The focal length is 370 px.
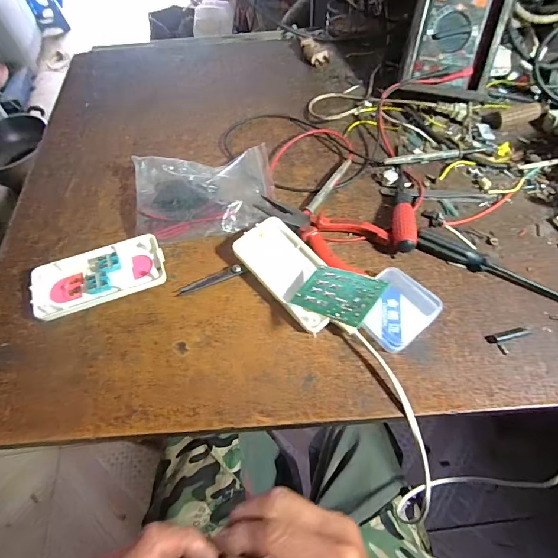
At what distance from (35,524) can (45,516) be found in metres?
0.03

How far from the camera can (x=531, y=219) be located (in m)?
0.42

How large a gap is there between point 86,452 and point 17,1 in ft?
7.99

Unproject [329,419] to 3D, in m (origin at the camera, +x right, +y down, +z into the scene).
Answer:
(0.043, 0.120, 0.318)

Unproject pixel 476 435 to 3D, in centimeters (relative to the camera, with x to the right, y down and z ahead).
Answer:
(55.6, 44.1, 104.7)

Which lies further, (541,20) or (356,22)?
(356,22)

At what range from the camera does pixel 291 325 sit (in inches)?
14.27

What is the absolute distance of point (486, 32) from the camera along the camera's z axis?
1.533 feet

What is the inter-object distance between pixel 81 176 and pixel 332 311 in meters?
0.36

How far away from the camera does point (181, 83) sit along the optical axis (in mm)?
557

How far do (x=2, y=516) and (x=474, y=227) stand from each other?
1.31 metres

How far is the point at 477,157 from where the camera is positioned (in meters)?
0.46

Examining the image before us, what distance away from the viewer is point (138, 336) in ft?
1.18

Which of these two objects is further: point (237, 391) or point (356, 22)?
point (356, 22)

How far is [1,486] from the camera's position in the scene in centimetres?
101.2

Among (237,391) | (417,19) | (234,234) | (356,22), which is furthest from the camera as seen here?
(356,22)

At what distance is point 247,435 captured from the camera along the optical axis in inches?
25.10

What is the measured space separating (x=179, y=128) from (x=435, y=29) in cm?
35.7

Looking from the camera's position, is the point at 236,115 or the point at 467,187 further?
the point at 236,115

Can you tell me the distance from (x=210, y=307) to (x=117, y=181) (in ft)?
0.71

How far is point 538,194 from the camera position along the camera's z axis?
0.44m

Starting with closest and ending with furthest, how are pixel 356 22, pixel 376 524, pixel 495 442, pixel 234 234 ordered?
pixel 234 234, pixel 376 524, pixel 356 22, pixel 495 442

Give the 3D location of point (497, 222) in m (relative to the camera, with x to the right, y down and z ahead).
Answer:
(0.246, -0.064, 0.419)
